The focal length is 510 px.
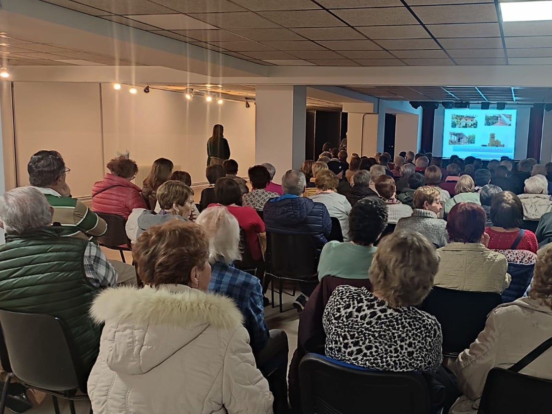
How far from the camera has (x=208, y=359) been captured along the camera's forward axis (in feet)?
5.17

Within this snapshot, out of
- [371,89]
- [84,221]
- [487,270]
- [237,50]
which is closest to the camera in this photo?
[487,270]

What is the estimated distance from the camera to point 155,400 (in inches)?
61.1

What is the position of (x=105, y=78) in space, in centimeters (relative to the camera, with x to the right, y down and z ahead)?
(-266, -200, 798)

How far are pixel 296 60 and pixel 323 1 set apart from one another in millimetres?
3252

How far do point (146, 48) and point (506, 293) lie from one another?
392 cm

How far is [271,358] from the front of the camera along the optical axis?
2231 millimetres

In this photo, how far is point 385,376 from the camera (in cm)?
163

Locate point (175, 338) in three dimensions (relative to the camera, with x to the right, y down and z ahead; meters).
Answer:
(-0.30, 0.39, 1.52)

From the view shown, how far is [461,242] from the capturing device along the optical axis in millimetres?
2724

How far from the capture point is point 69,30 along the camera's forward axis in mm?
4112

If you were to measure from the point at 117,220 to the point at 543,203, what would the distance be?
3943mm

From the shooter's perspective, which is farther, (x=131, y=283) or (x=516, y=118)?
(x=516, y=118)

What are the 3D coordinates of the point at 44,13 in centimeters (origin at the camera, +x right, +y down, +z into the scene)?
(-170, -142, 378)

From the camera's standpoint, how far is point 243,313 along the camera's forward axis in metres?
2.19

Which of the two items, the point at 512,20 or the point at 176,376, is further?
the point at 512,20

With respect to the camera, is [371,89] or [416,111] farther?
[416,111]

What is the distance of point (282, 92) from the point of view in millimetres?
7968

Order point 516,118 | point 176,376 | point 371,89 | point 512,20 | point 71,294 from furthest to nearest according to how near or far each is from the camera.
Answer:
1. point 516,118
2. point 371,89
3. point 512,20
4. point 71,294
5. point 176,376

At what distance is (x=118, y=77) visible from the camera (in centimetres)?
840

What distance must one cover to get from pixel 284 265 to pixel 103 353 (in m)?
2.48

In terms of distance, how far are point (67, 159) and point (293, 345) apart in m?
7.60

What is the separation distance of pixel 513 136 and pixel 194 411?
18310mm
